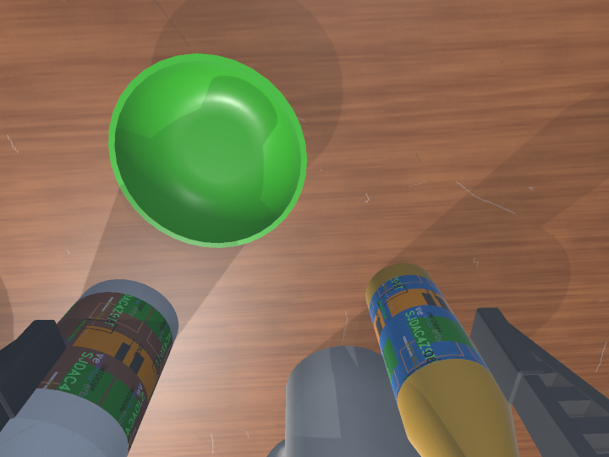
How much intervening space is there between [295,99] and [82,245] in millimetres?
162

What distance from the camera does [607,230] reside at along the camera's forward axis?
24.3cm

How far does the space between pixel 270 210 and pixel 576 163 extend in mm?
185

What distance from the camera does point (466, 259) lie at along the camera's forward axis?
0.249 meters

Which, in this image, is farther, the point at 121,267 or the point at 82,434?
the point at 121,267

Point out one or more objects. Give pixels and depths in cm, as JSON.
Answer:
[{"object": "bowl", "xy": [207, 151], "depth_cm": 20.9}, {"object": "bottle", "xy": [436, 370], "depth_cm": 16.6}]

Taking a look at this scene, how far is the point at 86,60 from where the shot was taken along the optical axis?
0.192 metres

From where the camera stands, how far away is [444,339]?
18.1cm

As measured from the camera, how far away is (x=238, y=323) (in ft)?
0.872

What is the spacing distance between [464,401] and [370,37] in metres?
0.176

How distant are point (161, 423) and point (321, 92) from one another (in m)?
0.286

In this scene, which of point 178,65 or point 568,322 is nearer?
point 178,65

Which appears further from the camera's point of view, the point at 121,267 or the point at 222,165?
the point at 121,267

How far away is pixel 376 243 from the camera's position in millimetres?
242

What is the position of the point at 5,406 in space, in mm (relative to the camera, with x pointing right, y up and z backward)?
(-64, -38, -80)

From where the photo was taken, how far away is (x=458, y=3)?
0.186 m

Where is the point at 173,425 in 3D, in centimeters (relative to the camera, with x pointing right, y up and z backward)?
(-10.8, -16.3, -30.8)

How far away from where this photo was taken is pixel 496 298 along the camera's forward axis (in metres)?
0.263
